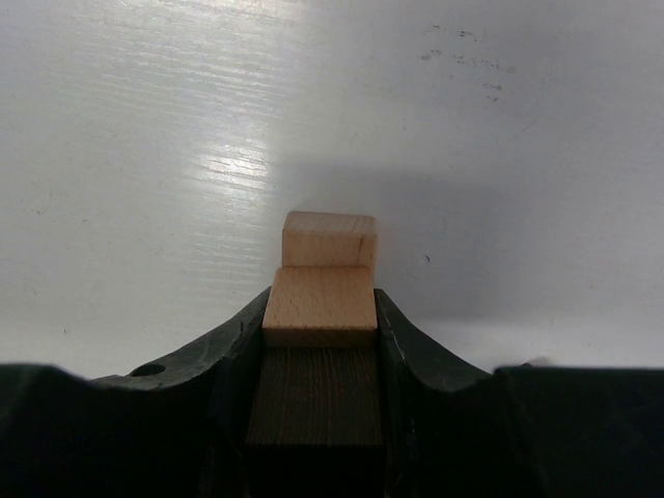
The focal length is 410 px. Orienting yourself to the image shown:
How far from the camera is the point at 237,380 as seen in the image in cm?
8.7

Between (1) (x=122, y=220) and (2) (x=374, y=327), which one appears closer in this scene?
(2) (x=374, y=327)

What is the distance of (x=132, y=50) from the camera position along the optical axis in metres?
0.12

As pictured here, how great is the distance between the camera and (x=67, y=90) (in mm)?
121

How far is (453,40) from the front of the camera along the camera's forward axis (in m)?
0.11

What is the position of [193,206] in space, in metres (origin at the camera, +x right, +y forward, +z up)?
(-0.050, 0.138, 0.013)

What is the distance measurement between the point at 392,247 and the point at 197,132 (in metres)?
0.07

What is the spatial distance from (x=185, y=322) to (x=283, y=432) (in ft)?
0.29

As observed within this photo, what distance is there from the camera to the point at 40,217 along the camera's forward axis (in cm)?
14.1

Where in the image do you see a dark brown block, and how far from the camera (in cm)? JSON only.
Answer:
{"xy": [316, 398], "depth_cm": 9.5}

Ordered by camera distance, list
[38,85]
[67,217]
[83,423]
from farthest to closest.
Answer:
[67,217] > [38,85] > [83,423]

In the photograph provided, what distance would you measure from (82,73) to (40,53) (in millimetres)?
12

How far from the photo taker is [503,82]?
11.7cm

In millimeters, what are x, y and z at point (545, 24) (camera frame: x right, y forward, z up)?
(55, 109, 60)

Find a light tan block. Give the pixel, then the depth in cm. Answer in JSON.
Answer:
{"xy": [322, 306], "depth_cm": 11.5}

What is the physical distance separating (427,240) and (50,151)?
0.418ft

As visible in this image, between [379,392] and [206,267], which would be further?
[206,267]

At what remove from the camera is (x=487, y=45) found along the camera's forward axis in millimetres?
112

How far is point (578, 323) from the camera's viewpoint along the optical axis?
157mm
